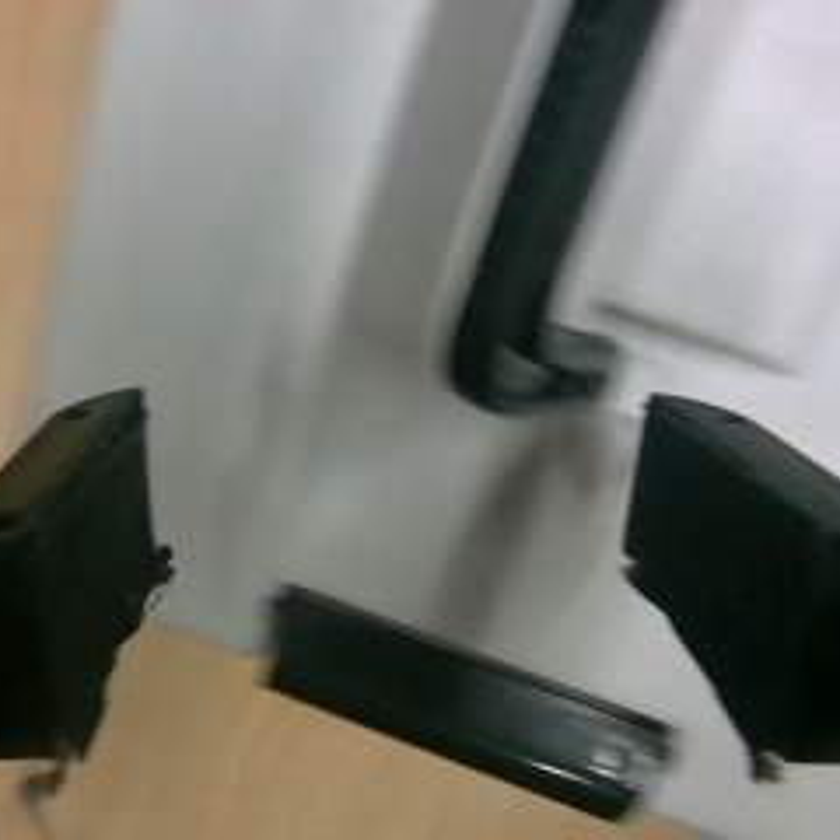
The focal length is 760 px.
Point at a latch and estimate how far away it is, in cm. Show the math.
Pixel: (467, 698)
Edges: (444, 756), (481, 657)
Apparent size = sqrt((481 - 444)^2 + (756 - 657)^2) = 106 px
Real size ≈ 1.7 cm
Depth = focal length * real size / apparent size = 760 * 1.7 / 106 = 12.2 cm
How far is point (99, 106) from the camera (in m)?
0.254
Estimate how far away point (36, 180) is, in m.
0.266
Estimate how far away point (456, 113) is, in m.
0.233
